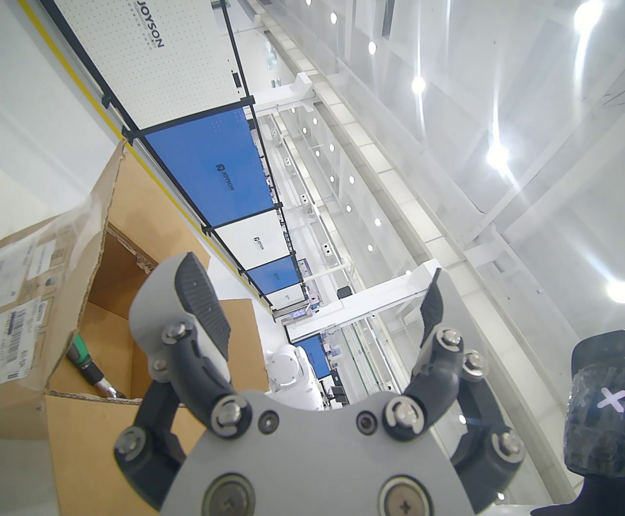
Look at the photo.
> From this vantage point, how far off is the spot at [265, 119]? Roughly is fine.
I'd estimate 813 centimeters.
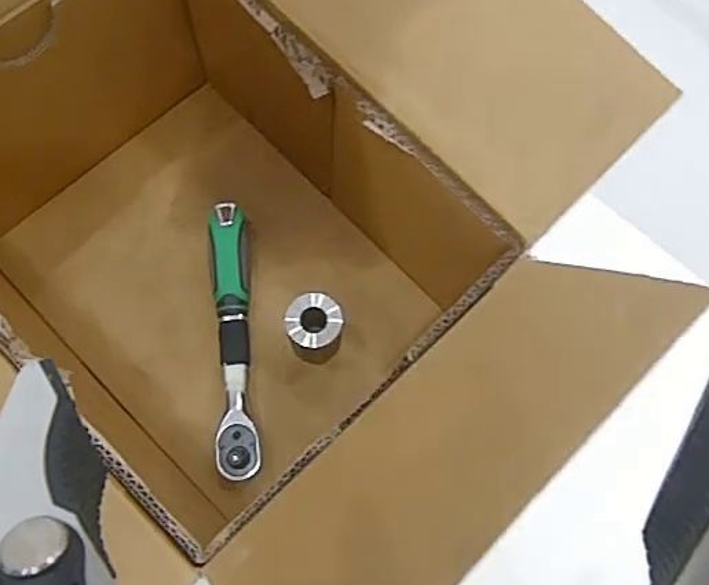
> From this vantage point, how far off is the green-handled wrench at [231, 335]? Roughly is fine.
I'd estimate 47 centimeters.
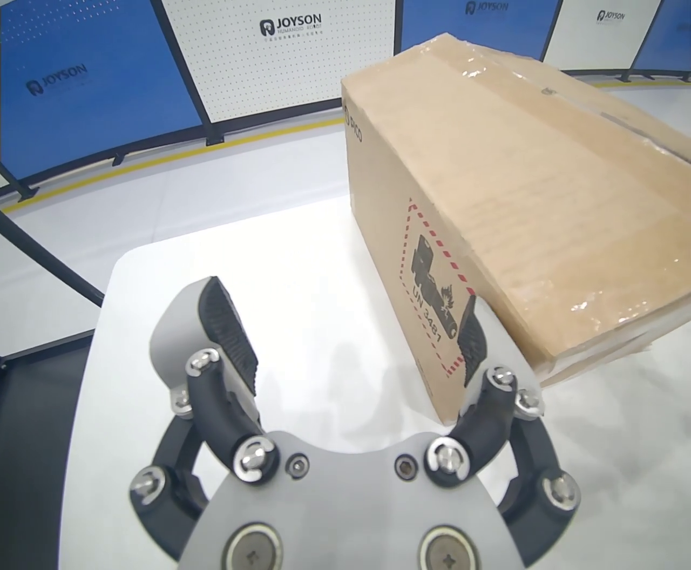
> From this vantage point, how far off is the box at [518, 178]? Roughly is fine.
I'd estimate 13 centimeters.
